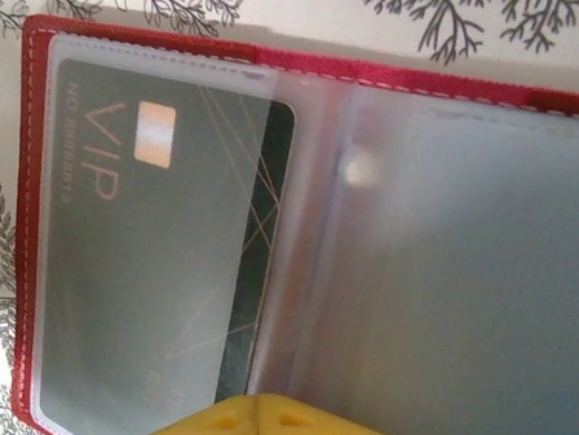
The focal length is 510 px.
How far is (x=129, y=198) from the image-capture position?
104mm

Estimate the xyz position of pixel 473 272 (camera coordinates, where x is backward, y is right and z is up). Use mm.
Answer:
(-78, 28, -8)

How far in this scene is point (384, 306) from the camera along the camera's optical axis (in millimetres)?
86

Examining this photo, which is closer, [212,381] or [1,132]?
[212,381]

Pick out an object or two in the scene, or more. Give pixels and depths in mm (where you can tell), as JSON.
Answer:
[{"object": "dark VIP card", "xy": [157, 266], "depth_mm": 104}, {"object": "clear sleeve", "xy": [79, 343]}]

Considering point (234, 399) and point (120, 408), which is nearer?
point (234, 399)

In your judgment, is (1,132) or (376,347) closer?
(376,347)

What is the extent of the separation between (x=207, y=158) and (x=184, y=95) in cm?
1.3

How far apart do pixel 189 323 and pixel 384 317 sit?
0.040 meters

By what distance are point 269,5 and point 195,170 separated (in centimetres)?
3.2

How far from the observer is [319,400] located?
94 mm

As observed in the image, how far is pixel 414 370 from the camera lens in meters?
0.085

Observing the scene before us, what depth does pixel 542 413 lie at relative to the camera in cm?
7.7

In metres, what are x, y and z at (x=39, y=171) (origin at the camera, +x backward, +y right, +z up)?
(-0.116, -0.060, 0.011)

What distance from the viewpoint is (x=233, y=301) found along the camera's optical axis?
97mm

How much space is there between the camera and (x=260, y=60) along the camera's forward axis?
0.088 meters

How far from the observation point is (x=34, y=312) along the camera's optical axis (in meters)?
0.125

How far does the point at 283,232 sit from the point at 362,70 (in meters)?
0.030
